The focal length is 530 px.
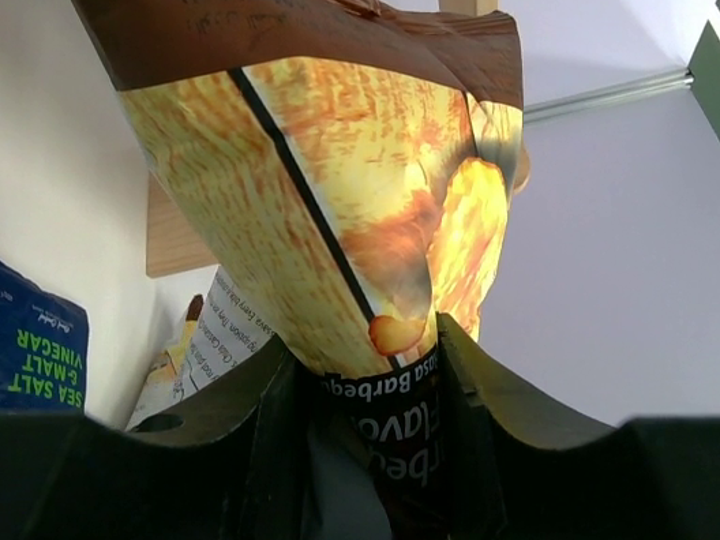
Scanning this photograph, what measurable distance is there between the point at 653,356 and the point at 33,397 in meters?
0.870

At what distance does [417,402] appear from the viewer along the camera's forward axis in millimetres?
108

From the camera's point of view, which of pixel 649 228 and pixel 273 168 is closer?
pixel 273 168

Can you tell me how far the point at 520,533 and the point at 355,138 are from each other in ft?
0.215

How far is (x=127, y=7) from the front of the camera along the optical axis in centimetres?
8.0

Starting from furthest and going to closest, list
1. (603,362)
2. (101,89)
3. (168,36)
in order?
(603,362), (101,89), (168,36)

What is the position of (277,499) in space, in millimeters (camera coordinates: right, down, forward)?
(-14, 38, 90)

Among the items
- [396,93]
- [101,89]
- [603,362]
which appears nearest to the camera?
[396,93]

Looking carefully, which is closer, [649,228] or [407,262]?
[407,262]

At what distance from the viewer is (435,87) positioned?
111 millimetres

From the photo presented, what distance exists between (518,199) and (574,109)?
22.7 centimetres

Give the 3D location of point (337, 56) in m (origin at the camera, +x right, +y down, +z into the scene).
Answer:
(-0.004, -0.037, 0.092)

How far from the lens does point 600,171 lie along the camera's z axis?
0.991 meters

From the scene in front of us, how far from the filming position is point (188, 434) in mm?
66

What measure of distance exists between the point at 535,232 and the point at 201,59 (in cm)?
96.5

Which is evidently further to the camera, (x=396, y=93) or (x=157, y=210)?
(x=157, y=210)

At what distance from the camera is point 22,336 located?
1.346ft

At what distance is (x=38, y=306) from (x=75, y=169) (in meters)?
0.192

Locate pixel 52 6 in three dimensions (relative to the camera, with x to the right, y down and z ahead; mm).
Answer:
(-337, -290, 585)

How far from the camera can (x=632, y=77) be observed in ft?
3.227

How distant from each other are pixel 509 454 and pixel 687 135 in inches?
44.68

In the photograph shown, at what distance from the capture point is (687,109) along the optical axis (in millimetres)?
993

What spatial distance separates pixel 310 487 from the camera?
0.380ft
